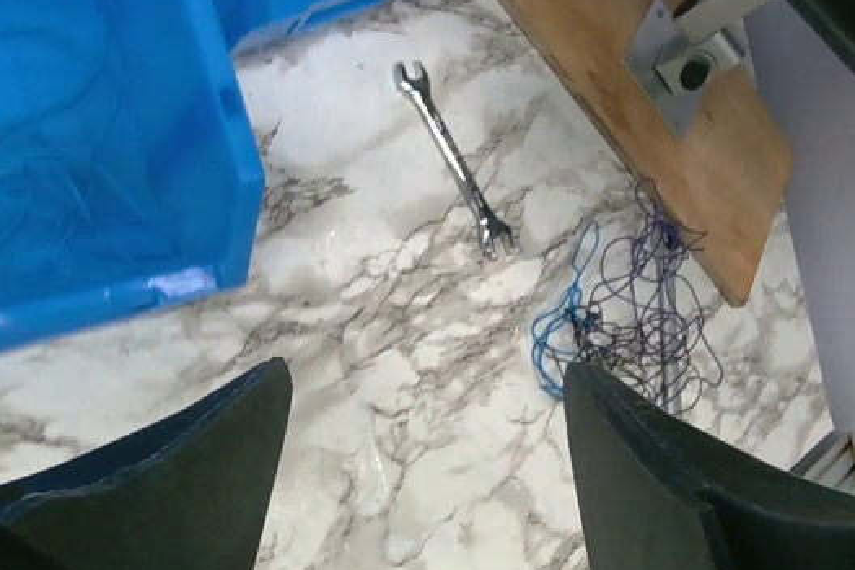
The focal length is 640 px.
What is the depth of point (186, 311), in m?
0.327
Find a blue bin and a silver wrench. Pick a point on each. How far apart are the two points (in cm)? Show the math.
Blue bin: at (98, 173), depth ≈ 30.3 cm
Silver wrench: at (492, 230), depth ≈ 45.3 cm
Offset across the image ≈ 19.7 cm
Depth offset = 45.3 - 30.3 = 15.0 cm
Distance = √(offset across the image² + depth offset²) = √(19.7² + 15.0²) = 24.8 cm
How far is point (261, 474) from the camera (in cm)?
12.4
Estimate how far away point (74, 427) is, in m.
0.292
